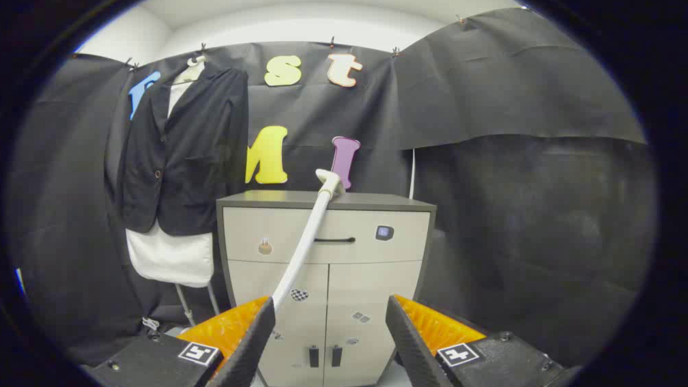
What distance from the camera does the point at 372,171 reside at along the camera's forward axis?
1.133 m

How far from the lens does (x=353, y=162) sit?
1.131 metres

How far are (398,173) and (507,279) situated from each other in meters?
0.783

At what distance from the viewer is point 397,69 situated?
1.063 meters

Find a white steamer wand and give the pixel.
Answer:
(308, 234)

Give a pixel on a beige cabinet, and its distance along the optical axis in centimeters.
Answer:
(369,265), 49.6 centimeters

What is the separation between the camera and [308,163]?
3.519 feet

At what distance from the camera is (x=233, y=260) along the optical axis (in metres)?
0.434

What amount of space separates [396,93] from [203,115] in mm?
985

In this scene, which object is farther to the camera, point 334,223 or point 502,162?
point 502,162

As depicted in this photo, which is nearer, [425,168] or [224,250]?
[224,250]

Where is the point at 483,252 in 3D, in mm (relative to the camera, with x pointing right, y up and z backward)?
(523, -234, -667)

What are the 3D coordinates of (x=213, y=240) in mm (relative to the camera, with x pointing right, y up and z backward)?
(-368, -145, -531)

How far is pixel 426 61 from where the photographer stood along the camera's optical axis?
0.820 meters

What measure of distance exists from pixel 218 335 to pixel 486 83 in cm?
91.7

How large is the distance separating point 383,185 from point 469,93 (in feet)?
2.247

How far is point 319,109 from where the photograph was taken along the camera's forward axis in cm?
104.6

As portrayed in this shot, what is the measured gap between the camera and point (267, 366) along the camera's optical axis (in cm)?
47.4

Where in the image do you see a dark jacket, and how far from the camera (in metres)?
[185, 155], 0.508 metres

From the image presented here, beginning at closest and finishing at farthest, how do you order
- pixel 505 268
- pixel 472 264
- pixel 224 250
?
pixel 224 250
pixel 505 268
pixel 472 264

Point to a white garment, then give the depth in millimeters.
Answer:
(170,256), 464 millimeters
